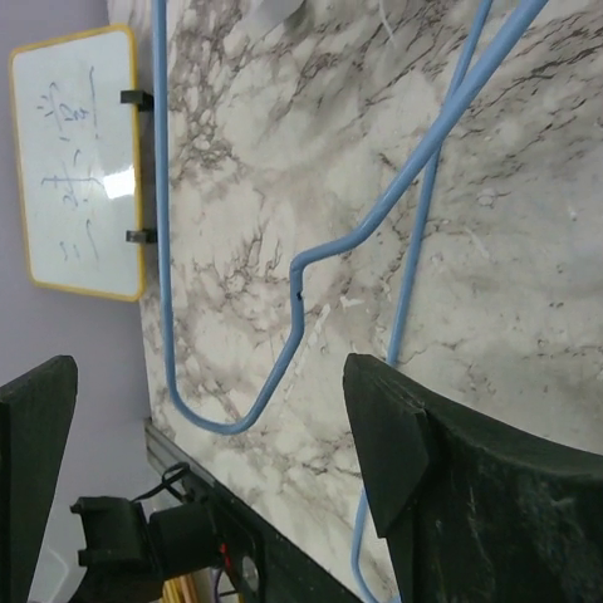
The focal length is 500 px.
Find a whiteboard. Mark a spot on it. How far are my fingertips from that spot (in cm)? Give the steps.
Where the fingertips would meet: pixel (209, 364), depth ≈ 14.9 cm
Whiteboard: pixel (77, 151), depth ≈ 58.4 cm
Ahead = object depth − fingertip depth = 58.4 − 14.9 = 43.5 cm
Right of the fingertips ≈ -17.7 cm
Down from the fingertips ≈ -19.9 cm
Straight-line distance = √(ahead² + right² + down²) = √(43.5² + (-17.7)² + (-19.9)²) = 51.0 cm
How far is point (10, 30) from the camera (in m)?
0.672
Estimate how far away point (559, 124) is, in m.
0.156
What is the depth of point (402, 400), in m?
0.104
